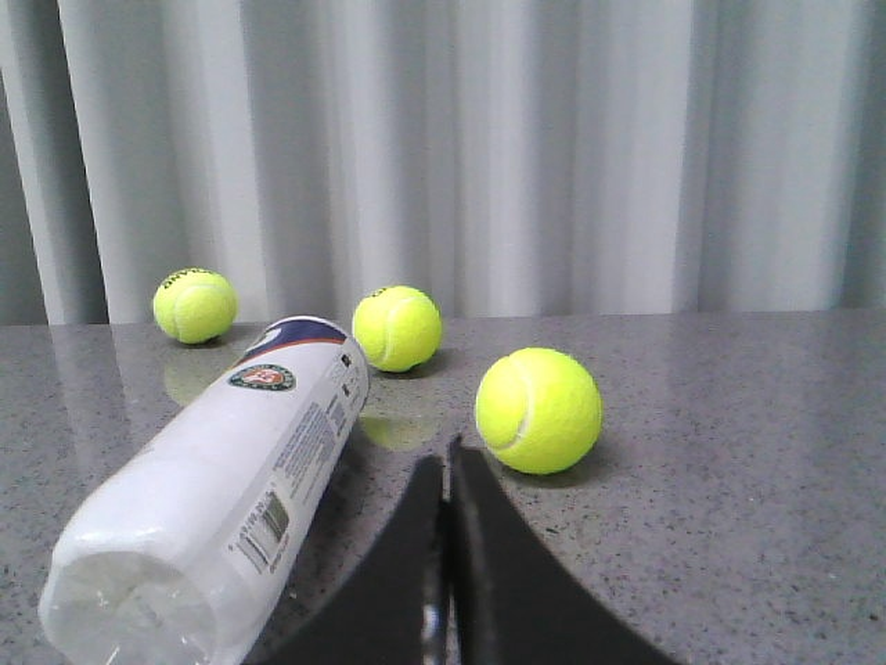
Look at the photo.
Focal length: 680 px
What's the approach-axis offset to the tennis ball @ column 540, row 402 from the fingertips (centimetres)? The tennis ball @ column 540, row 402: 20.0 centimetres.
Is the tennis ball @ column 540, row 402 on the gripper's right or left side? Looks like right.
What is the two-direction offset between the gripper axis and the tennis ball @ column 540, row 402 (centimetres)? Go 4.5 centimetres to the right and 8.5 centimetres down.
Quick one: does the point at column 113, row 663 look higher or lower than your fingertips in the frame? In the frame, the point at column 113, row 663 appears lower than the fingertips.
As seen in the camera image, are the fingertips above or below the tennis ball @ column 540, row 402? The fingertips appear below the tennis ball @ column 540, row 402 in the camera image.
